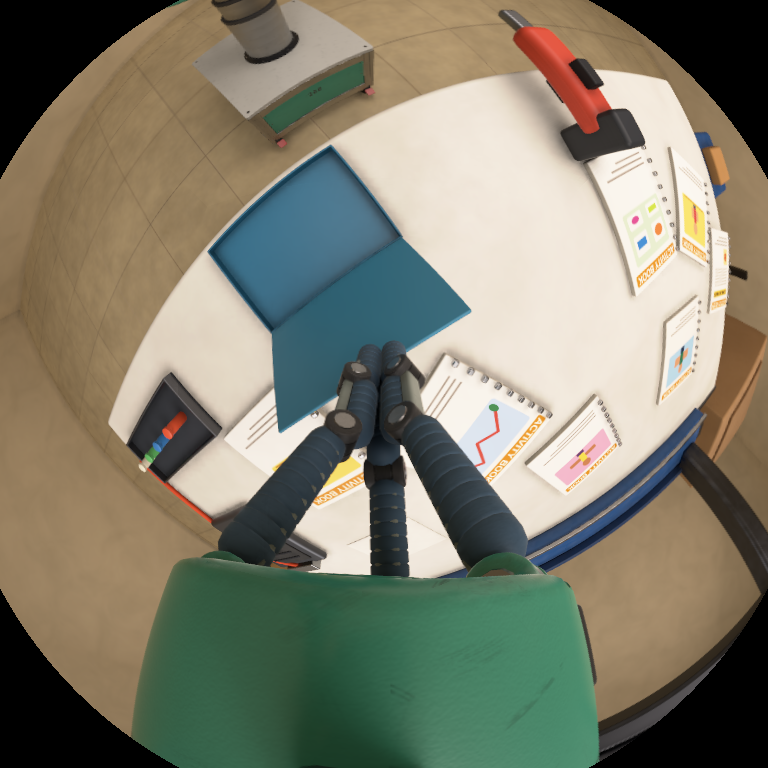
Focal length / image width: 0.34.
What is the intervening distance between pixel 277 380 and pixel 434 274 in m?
0.204

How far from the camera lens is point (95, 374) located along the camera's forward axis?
3.642 ft

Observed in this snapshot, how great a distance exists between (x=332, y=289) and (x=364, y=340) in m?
0.110

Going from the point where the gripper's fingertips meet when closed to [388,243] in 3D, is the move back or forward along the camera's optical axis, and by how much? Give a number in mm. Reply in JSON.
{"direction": "forward", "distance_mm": 126}

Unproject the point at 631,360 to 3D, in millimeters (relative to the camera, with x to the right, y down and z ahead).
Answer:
(552, -52, 399)

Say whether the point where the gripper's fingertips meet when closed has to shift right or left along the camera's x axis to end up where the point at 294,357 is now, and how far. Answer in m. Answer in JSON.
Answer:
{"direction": "left", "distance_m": 0.101}

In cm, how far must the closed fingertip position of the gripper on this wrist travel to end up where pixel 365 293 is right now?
13.5

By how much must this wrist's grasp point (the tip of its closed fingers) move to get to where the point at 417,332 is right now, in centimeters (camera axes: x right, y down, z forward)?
(2.9, -3.1, 4.8)

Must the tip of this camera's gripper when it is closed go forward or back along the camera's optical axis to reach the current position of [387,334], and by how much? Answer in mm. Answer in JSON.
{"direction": "forward", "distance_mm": 63}

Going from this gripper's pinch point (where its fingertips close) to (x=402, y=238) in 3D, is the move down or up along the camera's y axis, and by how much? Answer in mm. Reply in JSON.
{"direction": "up", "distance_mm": 165}

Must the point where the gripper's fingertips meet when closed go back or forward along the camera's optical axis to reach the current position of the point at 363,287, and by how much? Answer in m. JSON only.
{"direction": "forward", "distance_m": 0.109}

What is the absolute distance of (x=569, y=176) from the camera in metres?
0.244

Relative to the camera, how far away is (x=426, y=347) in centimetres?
37.7

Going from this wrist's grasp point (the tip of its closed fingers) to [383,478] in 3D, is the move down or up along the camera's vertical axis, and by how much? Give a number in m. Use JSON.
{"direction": "down", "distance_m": 0.052}

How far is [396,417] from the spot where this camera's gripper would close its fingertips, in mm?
76

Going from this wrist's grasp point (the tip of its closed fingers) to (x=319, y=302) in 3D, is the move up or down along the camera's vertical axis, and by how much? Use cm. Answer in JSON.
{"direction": "up", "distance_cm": 8.9}

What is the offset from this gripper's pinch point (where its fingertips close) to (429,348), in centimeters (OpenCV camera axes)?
(6.7, -4.0, 21.2)

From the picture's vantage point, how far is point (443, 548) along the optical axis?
2.211ft

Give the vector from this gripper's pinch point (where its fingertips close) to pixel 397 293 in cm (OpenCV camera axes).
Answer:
(1.4, -7.7, 7.9)

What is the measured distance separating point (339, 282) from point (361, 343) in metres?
0.113
